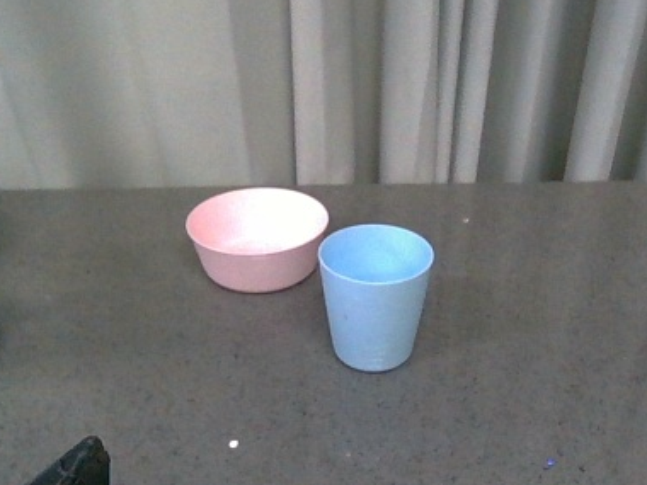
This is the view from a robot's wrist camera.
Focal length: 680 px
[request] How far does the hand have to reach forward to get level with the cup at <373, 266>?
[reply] 14.5 in
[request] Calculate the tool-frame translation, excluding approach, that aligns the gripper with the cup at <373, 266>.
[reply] right: 0.9 in; down: 6.2 in
